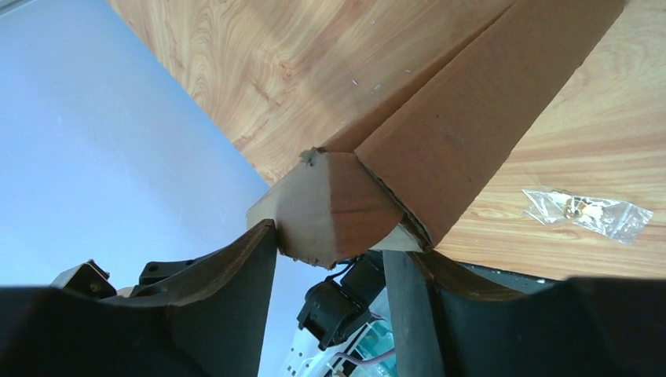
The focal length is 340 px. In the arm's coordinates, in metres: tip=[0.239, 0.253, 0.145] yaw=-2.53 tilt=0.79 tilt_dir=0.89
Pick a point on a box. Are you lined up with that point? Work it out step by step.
Box: pixel (378, 192)
Where the gripper would land if it went straight down: (479, 70)
Gap right in the image ≈ 0.022 m (measured parallel to the ground, though from here the point appears left of the landing spot)
Gap up in the image ≈ 0.054 m (measured parallel to the ground, though from here the point appears below the landing spot)
Image right, in the arm's axes = (cos(yaw), sin(yaw)) = (cos(-2.53), sin(-2.53)) = (-0.819, -0.574)
Image up, in the arm's axes = (-sin(yaw), cos(yaw)) = (0.574, -0.819)
Move = gap right × image right + gap up × image up = 0.022 × (-0.819, -0.574) + 0.054 × (0.574, -0.819) = (0.013, -0.057) m
New position = tip + move = (0.239, 0.253) + (0.013, -0.057) = (0.252, 0.196) m
Distance to move = √(0.013² + (-0.057)²) = 0.058 m
Lined up (within 0.02 m)? 0.058 ≥ 0.02, so no
